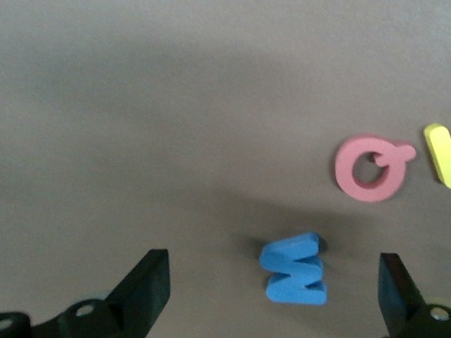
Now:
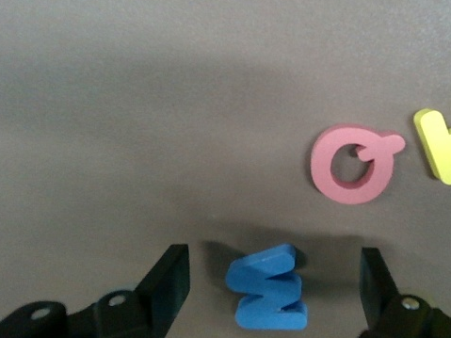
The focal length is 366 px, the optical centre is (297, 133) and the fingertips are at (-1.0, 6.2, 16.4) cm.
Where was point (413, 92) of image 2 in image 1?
[424, 109]
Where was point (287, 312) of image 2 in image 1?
[310, 289]
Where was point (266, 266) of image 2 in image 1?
[293, 251]
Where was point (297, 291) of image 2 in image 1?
[319, 272]
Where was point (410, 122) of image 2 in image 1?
[420, 134]
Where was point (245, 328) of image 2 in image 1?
[274, 301]
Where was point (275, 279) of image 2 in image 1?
[300, 262]
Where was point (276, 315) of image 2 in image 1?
[300, 292]
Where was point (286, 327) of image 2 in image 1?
[309, 302]
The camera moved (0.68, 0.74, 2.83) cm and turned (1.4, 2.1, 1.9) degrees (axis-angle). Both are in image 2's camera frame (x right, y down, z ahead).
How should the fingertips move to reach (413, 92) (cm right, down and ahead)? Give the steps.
Same point in image 1: (424, 109)
Lens distortion: small
With the camera's turn undone = (424, 109) rotated by (-1.4, -2.1, -1.9) degrees = (408, 114)
Disparity in y = 114 - 92 = 22 px
Pixels from centre = 114 - 133 = -19 px
Depth = (focal length * move down - pixels from centre * move ahead) / disparity = (366 * 0.74 - (-19) * 2.83) / 22 = (270.84 - (-53.77)) / 22 = 324.61 / 22 = 14.8 cm
Right of the camera = (x - centre x) * depth / focal length = (413 - 297) * 14.8 / 366 = 4.7 cm
Down from the camera = (y - centre y) * depth / focal length = (92 - 133) * 14.8 / 366 = -1.7 cm
From the fingertips = (right, down, depth) - fingertips = (4.7, -1.7, 14.8) - (-1.0, 6.2, 16.4) = (5.7, -7.9, -1.6) cm
Between the fingers? no
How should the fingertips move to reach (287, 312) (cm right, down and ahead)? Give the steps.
Same point in image 1: (310, 289)
Lens distortion: small
With the camera's turn undone = (310, 289) rotated by (-1.4, -2.1, -1.9) degrees = (302, 299)
Disparity in x = 302 - 287 = 15 px
Pixels from centre = 302 - 297 = 5 px
Depth = (focal length * move right - pixels from centre * move ahead) / disparity = (366 * 0.68 - 5 * 2.83) / 15 = (248.88 - 14.15) / 15 = 234.73 / 15 = 15.6 cm
Right of the camera = (x - centre x) * depth / focal length = (287 - 297) * 15.6 / 366 = -0.4 cm
Down from the camera = (y - centre y) * depth / focal length = (312 - 133) * 15.6 / 366 = 7.6 cm
From the fingertips = (right, down, depth) - fingertips = (-0.4, 7.6, 15.6) - (-1.0, 6.2, 16.4) = (0.6, 1.4, -0.8) cm
Between the fingers? maybe
